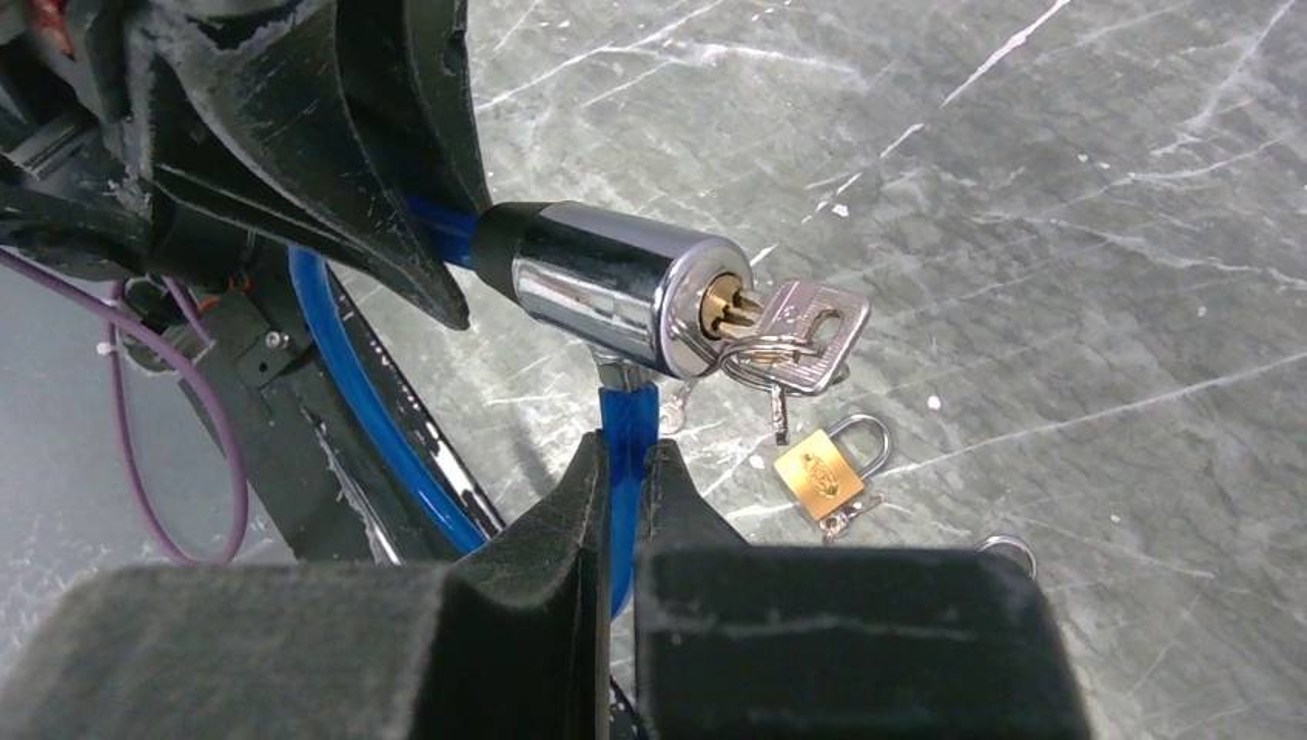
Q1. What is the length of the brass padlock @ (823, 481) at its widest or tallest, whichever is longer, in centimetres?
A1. around 5.9 centimeters

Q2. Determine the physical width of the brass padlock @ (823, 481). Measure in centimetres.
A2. 3.6 centimeters wide.

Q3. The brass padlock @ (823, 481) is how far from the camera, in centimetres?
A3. Around 33.6 centimeters.

